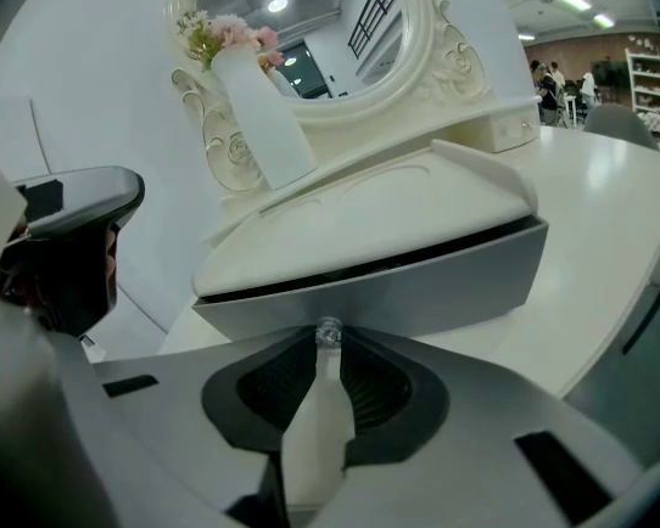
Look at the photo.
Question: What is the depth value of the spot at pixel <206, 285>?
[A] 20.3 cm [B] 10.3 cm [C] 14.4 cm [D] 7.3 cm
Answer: C

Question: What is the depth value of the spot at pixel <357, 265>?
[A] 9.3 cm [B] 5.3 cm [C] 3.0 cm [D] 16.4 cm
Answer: A

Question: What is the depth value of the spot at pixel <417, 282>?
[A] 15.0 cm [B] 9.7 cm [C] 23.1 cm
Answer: B

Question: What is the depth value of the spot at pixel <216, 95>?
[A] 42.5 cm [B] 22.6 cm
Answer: B

